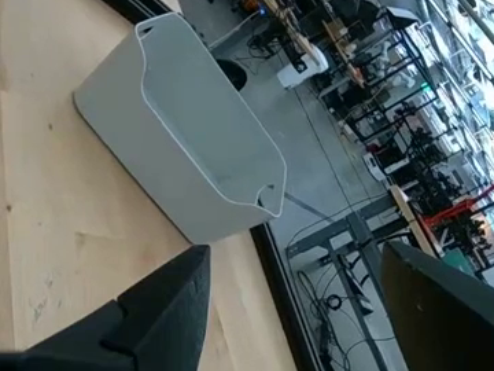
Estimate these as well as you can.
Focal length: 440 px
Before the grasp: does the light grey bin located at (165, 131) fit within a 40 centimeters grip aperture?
yes
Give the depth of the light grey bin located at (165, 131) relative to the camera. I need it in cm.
~34.6 centimeters
